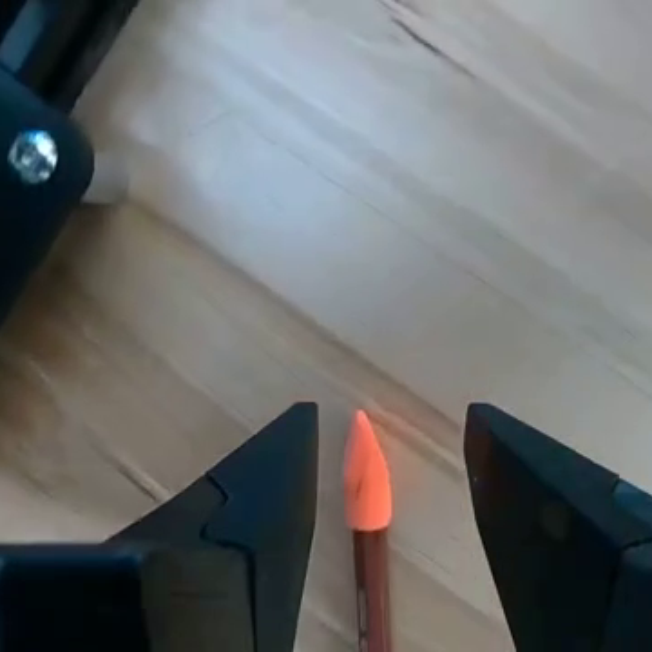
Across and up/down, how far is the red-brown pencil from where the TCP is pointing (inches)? Left 0.2 in, then down 0.6 in
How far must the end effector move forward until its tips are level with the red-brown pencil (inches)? Around 0.5 in
